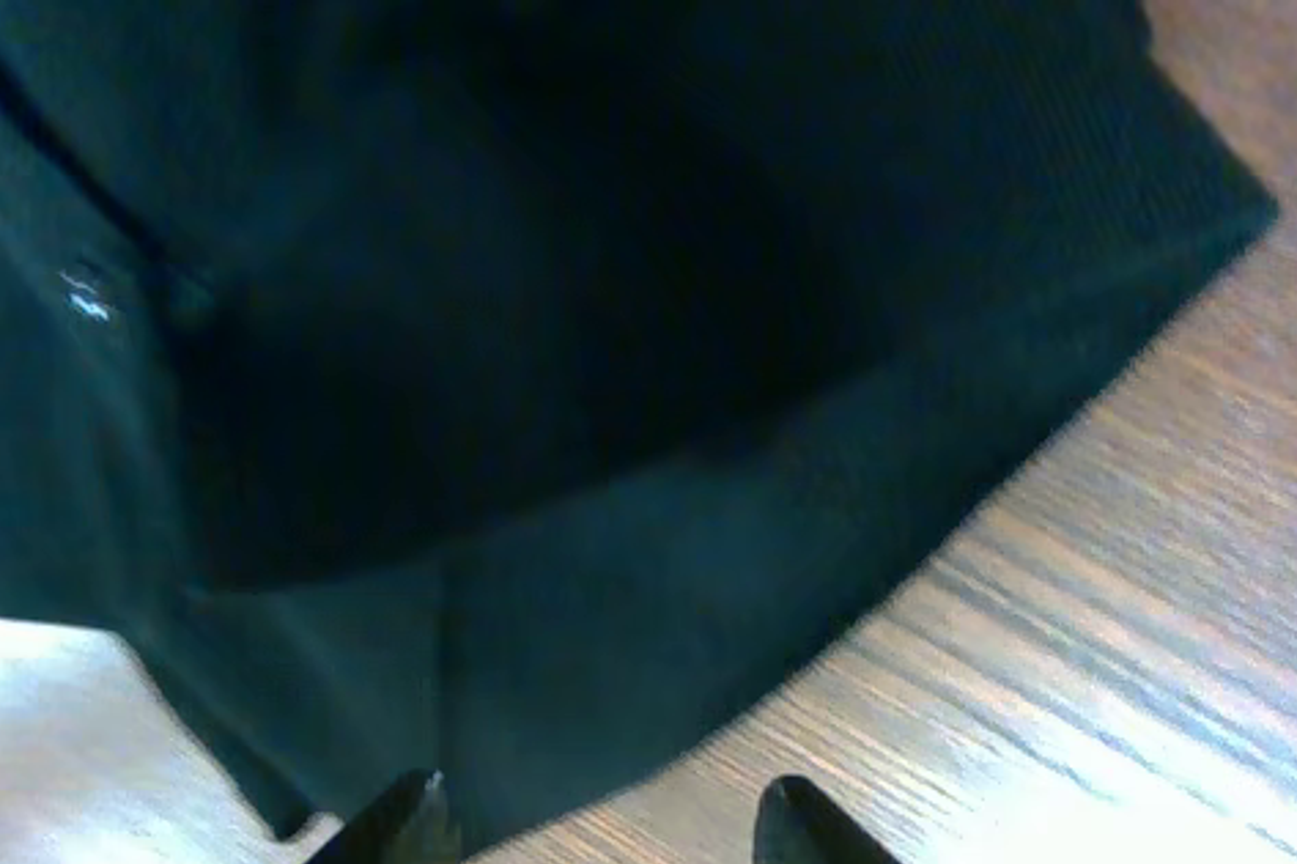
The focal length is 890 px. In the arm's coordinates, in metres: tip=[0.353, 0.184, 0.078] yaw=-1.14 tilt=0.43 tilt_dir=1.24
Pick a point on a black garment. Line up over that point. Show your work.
Black garment: pixel (478, 344)
Going straight down, the gripper lands at: (736, 619)
Error right in the picture ≈ -0.046 m
Error up in the picture ≈ 0.052 m
Picture right, in the arm's axes = (cos(yaw), sin(yaw)) = (cos(-1.14), sin(-1.14)) = (0.418, -0.909)
Picture up, in the arm's axes = (-sin(yaw), cos(yaw)) = (0.909, 0.418)
Move = error right · picture right + error up · picture up = -0.046 · (0.418, -0.909) + 0.052 · (0.909, 0.418) = (0.028, 0.064) m
Goal = tip + move = (0.353, 0.184) + (0.028, 0.064) = (0.381, 0.248) m
Length of the move = √(0.028² + 0.064²) = 0.070 m
Lined up to begin with (within 0.02 m)? 0.070 ≥ 0.02, so no
